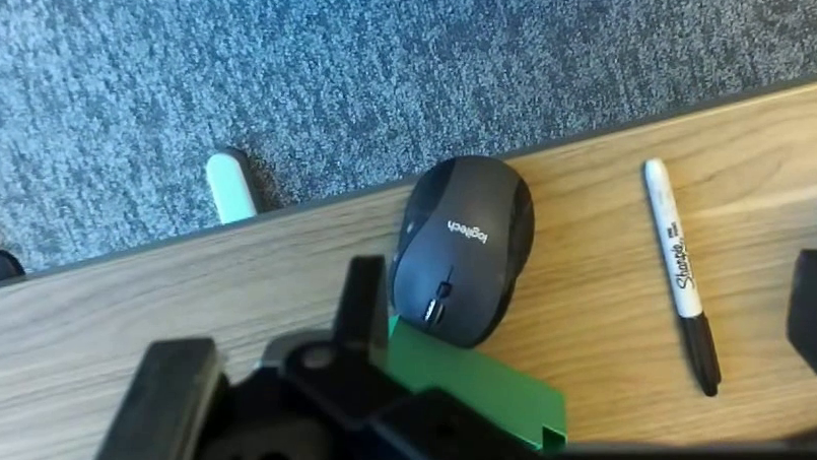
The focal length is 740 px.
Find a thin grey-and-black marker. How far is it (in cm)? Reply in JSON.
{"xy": [681, 275], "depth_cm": 38.5}
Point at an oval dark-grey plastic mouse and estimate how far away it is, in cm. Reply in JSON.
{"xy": [462, 245], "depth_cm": 36.8}
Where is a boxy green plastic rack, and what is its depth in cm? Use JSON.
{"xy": [472, 372], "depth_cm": 39.9}
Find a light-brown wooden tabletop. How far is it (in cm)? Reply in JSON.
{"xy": [12, 387], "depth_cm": 46.9}
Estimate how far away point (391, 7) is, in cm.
112.4
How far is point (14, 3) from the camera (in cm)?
118.7
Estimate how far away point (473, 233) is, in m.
0.368
